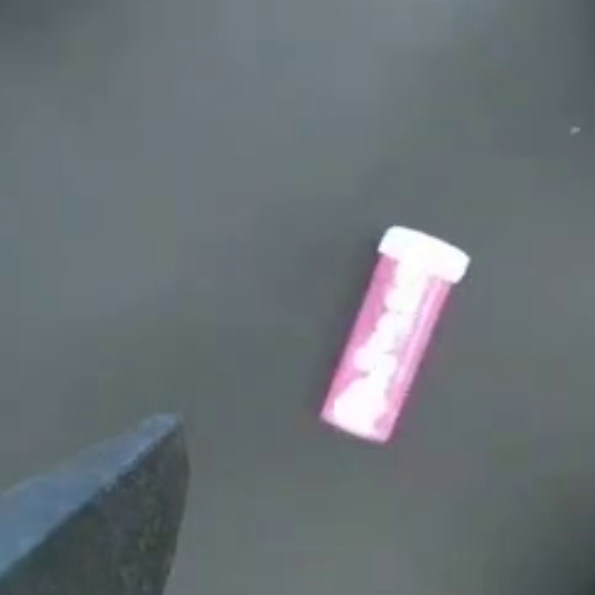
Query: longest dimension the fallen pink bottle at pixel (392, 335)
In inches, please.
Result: 2.6 in
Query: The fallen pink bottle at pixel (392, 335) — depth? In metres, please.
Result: 0.251 m
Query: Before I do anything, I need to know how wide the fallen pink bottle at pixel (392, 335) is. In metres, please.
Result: 0.024 m
